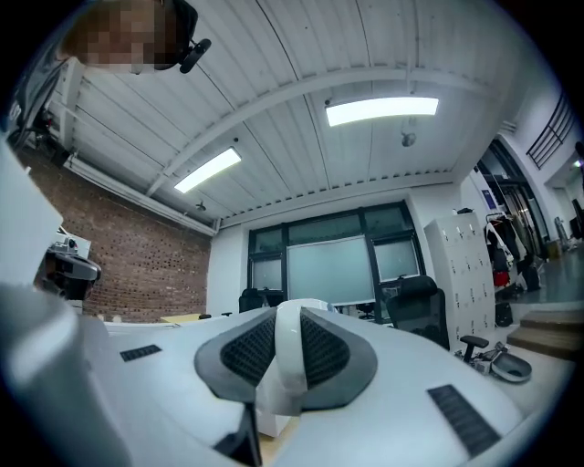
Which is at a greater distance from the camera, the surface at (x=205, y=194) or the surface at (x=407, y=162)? The surface at (x=205, y=194)
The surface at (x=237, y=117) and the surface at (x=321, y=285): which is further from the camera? The surface at (x=321, y=285)
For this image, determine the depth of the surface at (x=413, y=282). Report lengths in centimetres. 87 centimeters
